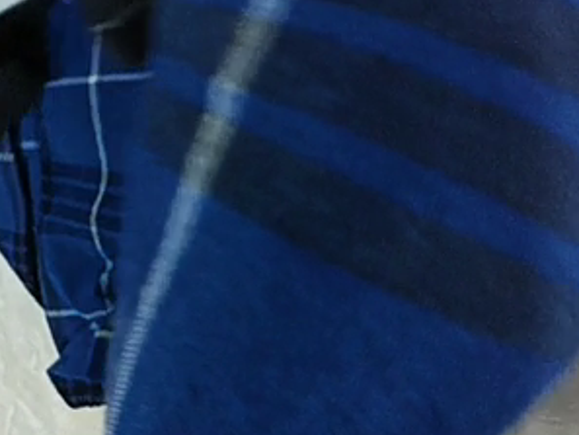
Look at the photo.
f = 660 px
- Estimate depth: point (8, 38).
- around 15.8 cm
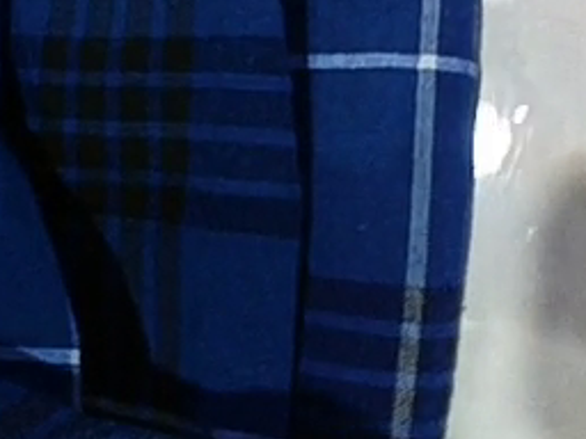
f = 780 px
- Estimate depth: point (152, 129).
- around 15.5 cm
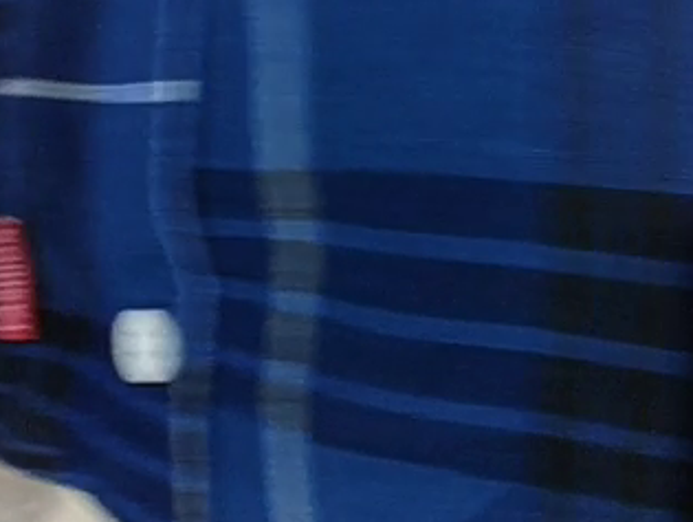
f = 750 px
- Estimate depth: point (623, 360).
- around 8.1 cm
